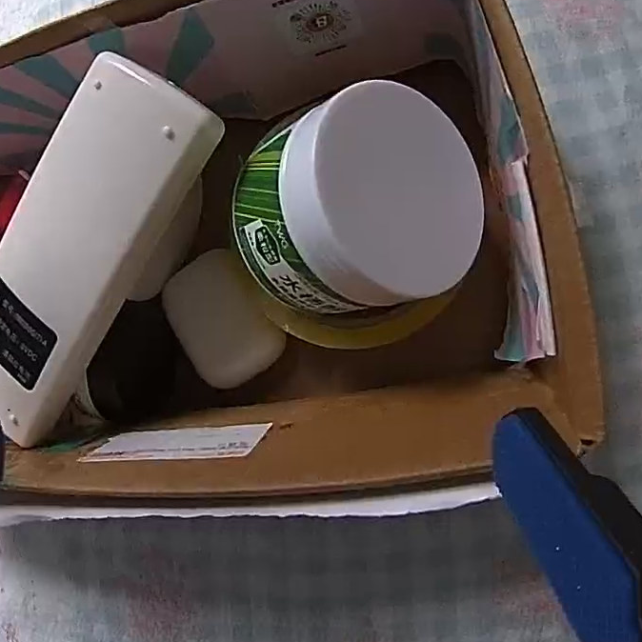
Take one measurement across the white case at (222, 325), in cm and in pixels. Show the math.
Actual span ≈ 5.6 cm
Edges: (187, 266), (254, 377)
Span in pixels = √((254 - 187)² + (377 - 266)²) = 130 px
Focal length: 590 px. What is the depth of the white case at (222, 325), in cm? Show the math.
Depth = focal length × actual span / span in pixels = 590 × 5.6 / 130 = 25.4 cm
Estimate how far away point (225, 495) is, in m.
0.15
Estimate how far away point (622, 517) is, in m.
0.07
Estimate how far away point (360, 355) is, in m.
0.24
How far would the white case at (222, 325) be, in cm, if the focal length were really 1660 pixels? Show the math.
Depth = focal length × actual span / span in pixels = 1660 × 5.6 / 130 = 71.5 cm
